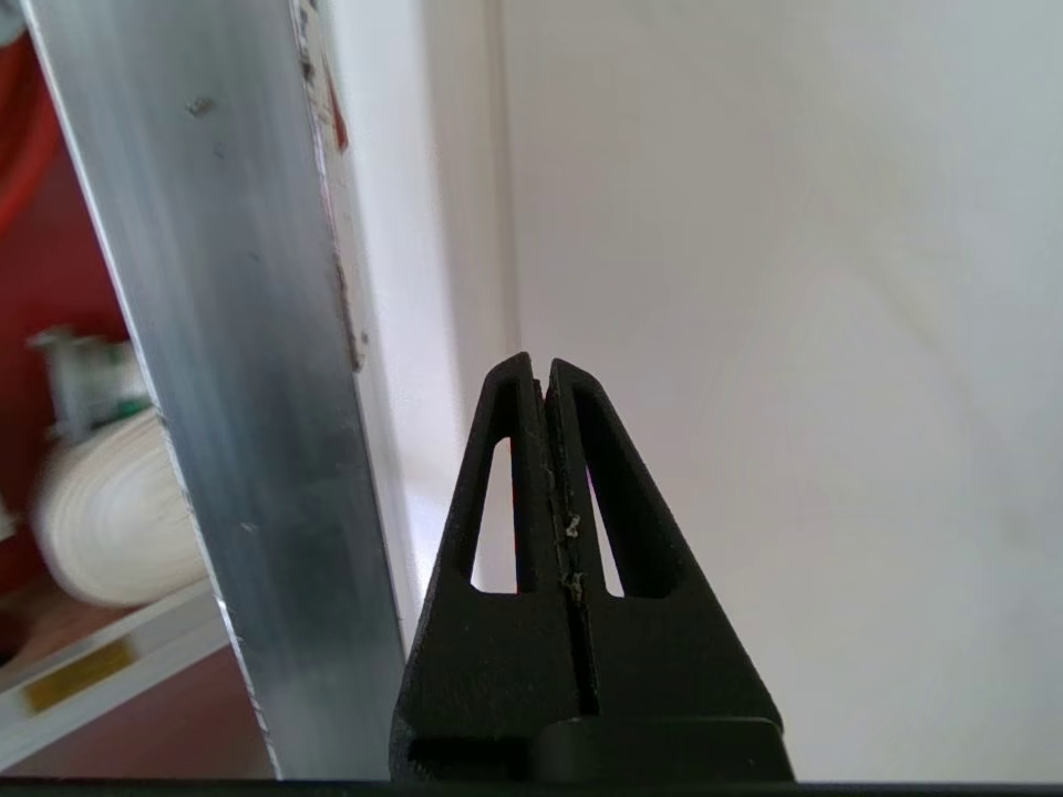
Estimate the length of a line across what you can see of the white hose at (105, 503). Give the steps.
True size ≈ 16.5 cm
Edge pixels: (85, 442), (139, 603)
Size in pixels = √((139 − 85)² + (603 − 442)²) = 170 px
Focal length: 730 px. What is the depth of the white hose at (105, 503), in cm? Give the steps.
Depth = focal length × true size / size in pixels = 730 × 16.5 / 170 = 70.9 cm
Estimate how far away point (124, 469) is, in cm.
66.4
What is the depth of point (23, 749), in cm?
63.4
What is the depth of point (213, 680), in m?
0.745
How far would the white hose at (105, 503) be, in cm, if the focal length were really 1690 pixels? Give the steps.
Depth = focal length × true size / size in pixels = 1690 × 16.5 / 170 = 164.0 cm
